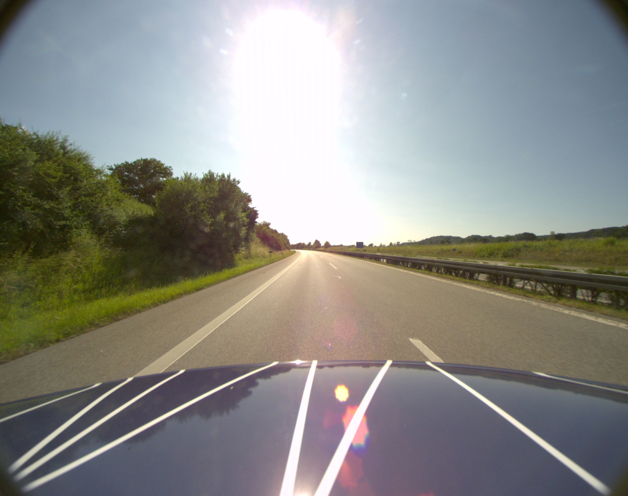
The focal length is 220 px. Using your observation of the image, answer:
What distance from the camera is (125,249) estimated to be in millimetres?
12403

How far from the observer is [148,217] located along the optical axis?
15475mm

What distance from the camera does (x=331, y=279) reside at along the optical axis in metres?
11.2

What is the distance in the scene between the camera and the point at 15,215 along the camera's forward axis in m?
7.71

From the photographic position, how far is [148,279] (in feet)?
37.2

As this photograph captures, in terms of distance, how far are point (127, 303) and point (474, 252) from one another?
38575 millimetres

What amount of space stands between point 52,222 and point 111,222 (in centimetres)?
495

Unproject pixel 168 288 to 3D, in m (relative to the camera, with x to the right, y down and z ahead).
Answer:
(-7.15, 1.82, 10.70)

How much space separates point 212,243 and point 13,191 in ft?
31.6

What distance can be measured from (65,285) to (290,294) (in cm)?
780

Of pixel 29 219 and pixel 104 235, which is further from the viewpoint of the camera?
pixel 104 235

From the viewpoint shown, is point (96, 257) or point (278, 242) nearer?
point (96, 257)

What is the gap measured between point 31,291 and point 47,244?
255 cm

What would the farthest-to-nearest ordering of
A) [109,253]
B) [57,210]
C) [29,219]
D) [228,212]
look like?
[228,212] > [109,253] > [57,210] > [29,219]

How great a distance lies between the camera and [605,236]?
69.4ft

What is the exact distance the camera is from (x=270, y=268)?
18.8 meters

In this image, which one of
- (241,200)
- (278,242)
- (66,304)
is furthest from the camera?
(278,242)

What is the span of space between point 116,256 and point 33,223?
2975 millimetres

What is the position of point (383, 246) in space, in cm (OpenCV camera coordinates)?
(2415, -136, 7777)

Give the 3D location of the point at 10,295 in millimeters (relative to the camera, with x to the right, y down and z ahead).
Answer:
(-9017, 1324, 6533)

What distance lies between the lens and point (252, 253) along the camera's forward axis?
3308cm

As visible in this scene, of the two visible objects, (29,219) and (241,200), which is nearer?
(29,219)

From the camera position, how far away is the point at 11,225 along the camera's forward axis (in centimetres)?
749
